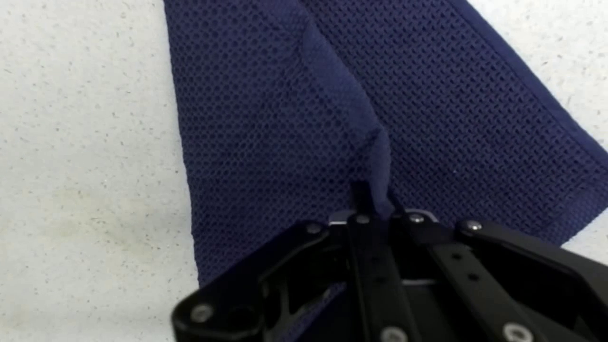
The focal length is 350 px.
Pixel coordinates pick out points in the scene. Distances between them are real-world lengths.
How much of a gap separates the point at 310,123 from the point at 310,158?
0.77 inches

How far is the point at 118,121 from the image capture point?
0.25 m

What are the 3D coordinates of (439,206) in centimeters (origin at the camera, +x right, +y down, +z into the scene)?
(7.8, 2.1, 20.4)

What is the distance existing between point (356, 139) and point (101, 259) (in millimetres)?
233

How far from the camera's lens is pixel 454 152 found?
0.20m

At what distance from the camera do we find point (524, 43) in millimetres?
192

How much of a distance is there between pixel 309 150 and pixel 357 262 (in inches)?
4.03

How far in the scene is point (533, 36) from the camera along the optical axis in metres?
0.19

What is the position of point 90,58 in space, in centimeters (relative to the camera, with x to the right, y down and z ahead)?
(-14.8, -7.7, 24.0)

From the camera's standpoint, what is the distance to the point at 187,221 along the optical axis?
258mm

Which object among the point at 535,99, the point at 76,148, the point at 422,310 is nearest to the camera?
the point at 422,310

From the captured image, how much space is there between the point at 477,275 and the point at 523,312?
0.01 metres

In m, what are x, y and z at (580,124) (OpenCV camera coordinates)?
(0.156, -0.026, 0.198)

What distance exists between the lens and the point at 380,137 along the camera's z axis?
177mm

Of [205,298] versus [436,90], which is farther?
[436,90]

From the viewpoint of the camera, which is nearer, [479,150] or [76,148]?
[479,150]

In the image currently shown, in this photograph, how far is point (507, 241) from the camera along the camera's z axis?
0.363ft

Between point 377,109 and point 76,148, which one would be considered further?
point 76,148

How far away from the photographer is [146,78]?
9.32 inches

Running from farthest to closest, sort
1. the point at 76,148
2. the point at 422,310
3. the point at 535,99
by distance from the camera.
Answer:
the point at 76,148 → the point at 535,99 → the point at 422,310

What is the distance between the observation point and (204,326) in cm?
8.1

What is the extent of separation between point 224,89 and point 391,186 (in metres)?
0.11
